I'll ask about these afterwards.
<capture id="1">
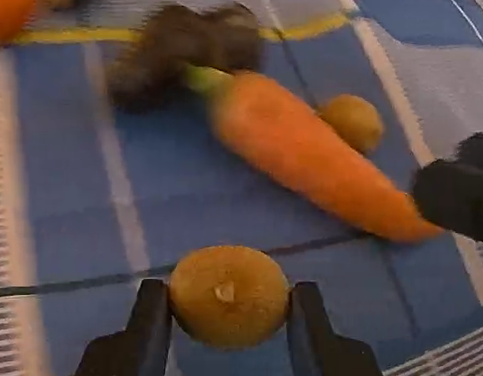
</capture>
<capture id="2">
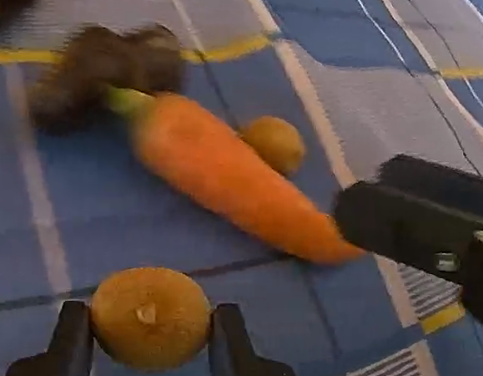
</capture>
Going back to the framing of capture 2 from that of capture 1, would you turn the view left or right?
Right.

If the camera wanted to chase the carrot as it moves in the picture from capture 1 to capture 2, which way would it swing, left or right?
Left.

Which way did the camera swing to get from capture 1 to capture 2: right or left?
Right.

